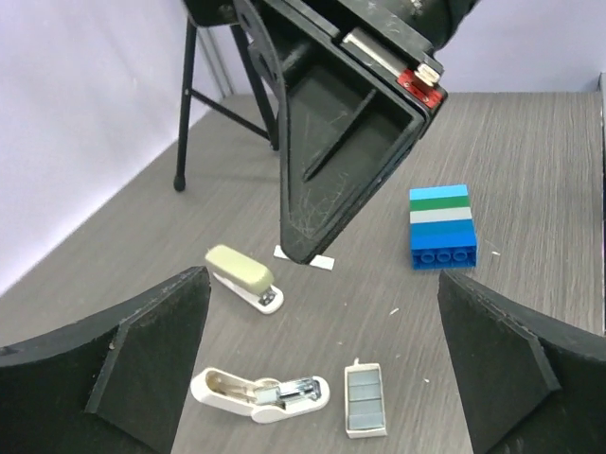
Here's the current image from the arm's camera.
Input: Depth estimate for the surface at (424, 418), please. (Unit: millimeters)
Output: 316 millimeters
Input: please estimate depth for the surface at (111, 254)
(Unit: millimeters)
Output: 596 millimeters
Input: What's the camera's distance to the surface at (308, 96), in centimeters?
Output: 18.8 centimeters
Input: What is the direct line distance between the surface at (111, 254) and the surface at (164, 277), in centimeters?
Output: 12.1 centimeters
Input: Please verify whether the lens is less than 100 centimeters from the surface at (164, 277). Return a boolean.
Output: True
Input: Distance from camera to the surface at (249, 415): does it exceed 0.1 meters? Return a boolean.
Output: True
